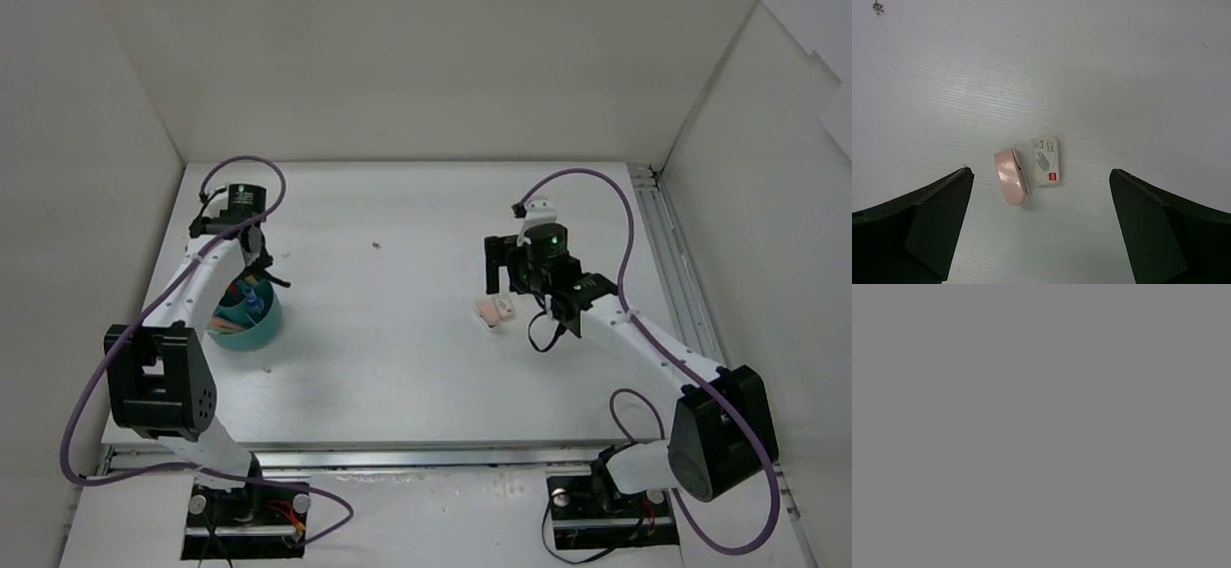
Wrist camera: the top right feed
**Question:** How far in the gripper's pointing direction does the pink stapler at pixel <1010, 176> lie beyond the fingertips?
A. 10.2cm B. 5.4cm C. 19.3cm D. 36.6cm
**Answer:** B

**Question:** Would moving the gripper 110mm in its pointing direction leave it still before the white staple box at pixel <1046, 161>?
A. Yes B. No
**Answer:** B

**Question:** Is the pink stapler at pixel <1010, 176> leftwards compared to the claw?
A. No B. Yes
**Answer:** B

